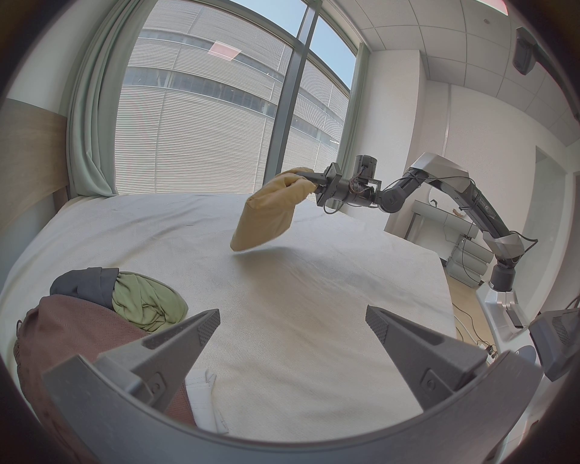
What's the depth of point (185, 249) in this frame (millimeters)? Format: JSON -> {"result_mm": 373}
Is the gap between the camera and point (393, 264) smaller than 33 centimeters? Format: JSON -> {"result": false}
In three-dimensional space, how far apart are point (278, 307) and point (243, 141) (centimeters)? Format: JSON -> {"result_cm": 136.8}
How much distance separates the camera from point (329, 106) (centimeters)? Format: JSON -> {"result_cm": 156.3}
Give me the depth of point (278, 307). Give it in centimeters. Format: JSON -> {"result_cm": 28.8}
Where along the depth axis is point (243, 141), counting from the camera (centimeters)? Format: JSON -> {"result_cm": 120.8}
